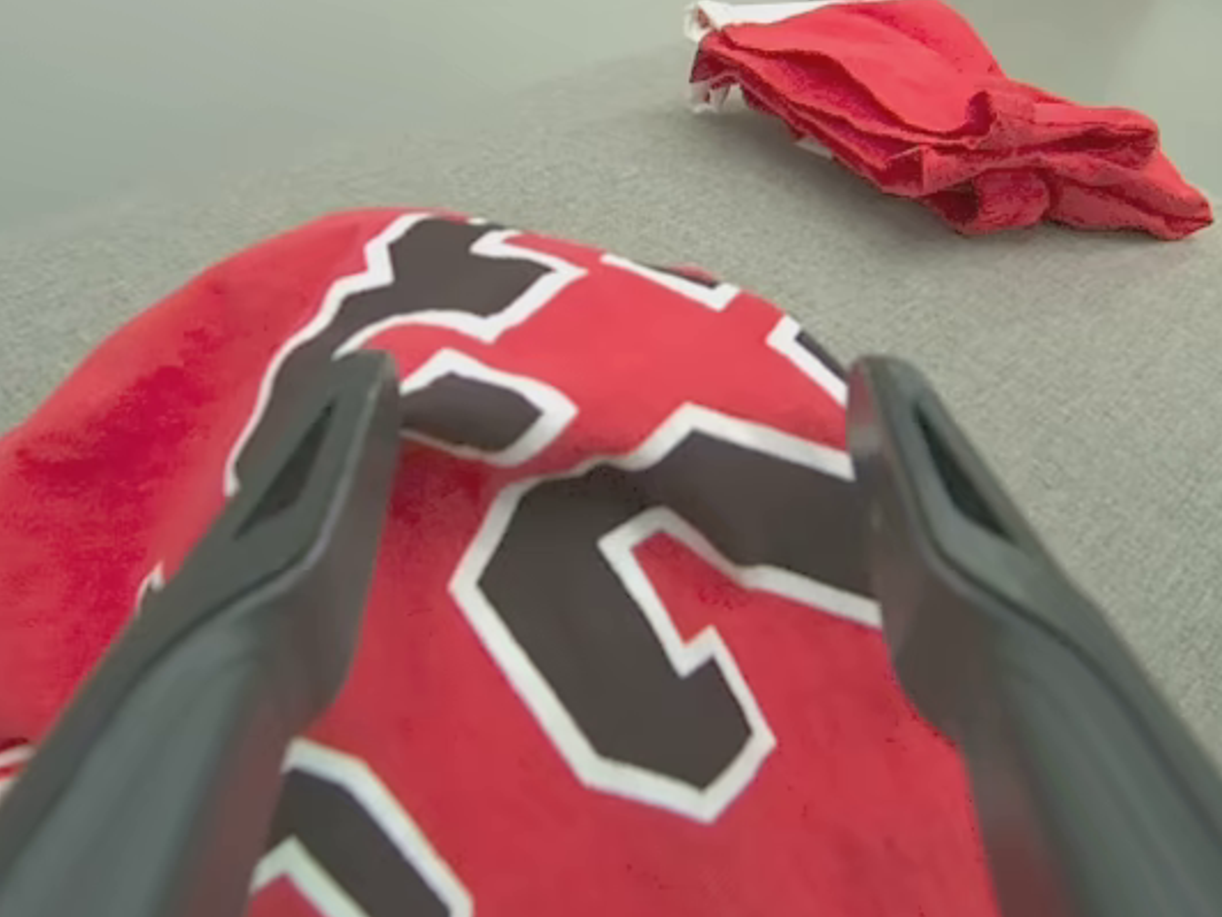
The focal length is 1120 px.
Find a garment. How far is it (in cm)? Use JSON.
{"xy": [869, 72], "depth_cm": 40.4}
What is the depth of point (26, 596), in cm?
14.6
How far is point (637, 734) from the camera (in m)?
0.11
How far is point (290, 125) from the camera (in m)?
0.74
